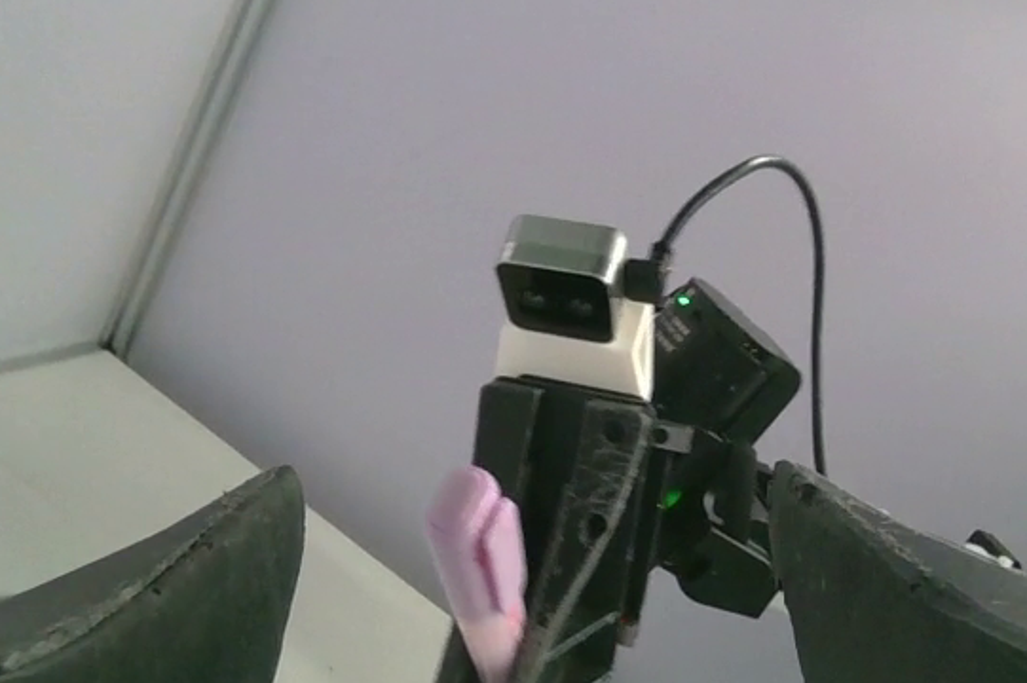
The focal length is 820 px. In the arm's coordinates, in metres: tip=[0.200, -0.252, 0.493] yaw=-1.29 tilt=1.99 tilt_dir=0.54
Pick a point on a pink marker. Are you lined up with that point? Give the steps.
Pink marker: pixel (477, 535)
Going straight down, the gripper lands: below the picture
Error right in the picture ≈ 0.005 m
Error up in the picture ≈ 0.035 m
Picture right, in the arm's axes = (cos(yaw), sin(yaw)) = (cos(-1.29), sin(-1.29)) = (0.277, -0.961)
Picture up, in the arm's axes = (-sin(yaw), cos(yaw)) = (0.961, 0.277)
Move = error right × picture right + error up × picture up = 0.005 × (0.277, -0.961) + 0.035 × (0.961, 0.277) = (0.035, 0.005) m
New position = tip + move = (0.200, -0.252) + (0.035, 0.005) = (0.235, -0.247) m
Distance to move = √(0.035² + 0.005²) = 0.035 m
Lined up (within 0.02 m)? 0.035 ≥ 0.02, so no
